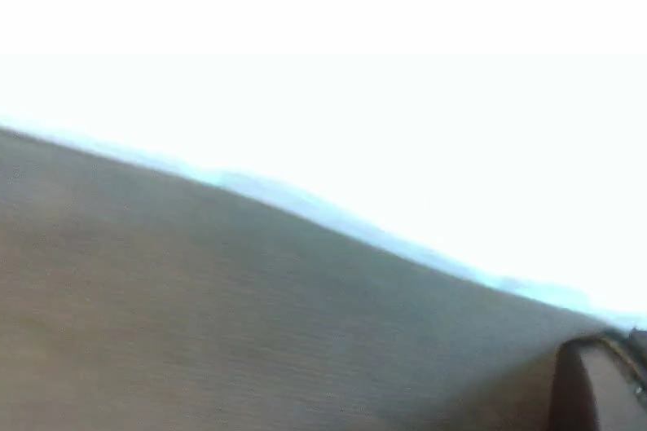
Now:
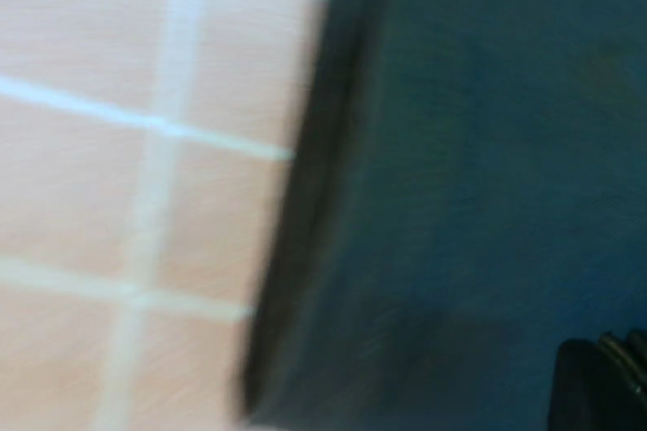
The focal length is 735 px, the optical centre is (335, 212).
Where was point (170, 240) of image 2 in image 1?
out of view
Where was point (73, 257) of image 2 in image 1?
out of view
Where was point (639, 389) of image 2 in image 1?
on the gripper
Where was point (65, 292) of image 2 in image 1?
out of view
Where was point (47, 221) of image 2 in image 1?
out of view
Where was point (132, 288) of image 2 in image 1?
out of view
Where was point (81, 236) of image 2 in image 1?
out of view
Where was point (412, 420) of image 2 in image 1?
out of view
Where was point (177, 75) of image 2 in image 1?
out of view
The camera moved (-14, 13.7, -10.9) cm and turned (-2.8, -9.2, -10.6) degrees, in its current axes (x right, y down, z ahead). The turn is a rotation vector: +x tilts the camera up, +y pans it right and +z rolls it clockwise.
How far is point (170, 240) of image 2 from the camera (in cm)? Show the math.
In image 1: out of view, so can't triangulate
Estimated depth ≈ 16.9 cm
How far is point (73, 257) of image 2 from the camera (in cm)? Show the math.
In image 1: out of view, so can't triangulate
Estimated depth ≈ 16.4 cm
